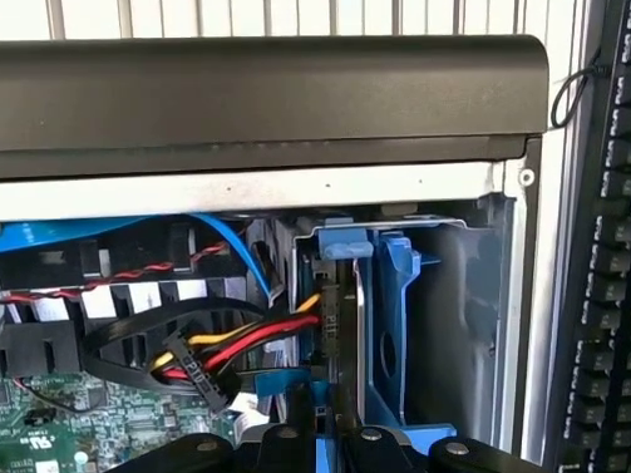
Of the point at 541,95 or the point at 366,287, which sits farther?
the point at 366,287

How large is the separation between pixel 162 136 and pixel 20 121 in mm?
37

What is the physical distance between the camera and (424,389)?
0.746 feet

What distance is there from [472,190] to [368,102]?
4.2 cm

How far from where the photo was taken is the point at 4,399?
283 mm

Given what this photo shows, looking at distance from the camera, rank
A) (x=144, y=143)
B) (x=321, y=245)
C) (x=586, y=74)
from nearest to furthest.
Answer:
1. (x=144, y=143)
2. (x=321, y=245)
3. (x=586, y=74)

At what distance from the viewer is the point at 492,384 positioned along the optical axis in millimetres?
179

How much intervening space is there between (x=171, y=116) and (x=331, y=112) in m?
0.045

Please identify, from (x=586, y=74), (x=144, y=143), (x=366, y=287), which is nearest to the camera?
(x=144, y=143)

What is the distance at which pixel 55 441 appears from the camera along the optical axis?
0.959ft

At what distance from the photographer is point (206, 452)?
0.097 m

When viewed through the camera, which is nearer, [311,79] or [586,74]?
[311,79]

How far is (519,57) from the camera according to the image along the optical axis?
5.94 inches

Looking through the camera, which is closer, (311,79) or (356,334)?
(311,79)

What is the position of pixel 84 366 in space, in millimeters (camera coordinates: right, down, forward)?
(-106, 60, 216)

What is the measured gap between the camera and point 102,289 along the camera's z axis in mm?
207

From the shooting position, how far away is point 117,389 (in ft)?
0.968

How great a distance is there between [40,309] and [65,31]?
173 millimetres

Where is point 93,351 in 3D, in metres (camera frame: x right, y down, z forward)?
(-0.099, 0.052, 0.211)

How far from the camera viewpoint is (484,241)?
18.3 cm

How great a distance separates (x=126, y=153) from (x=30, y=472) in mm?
267

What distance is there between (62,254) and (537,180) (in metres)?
0.181

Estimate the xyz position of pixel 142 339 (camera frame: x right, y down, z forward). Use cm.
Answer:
(-7.8, 4.6, 21.6)
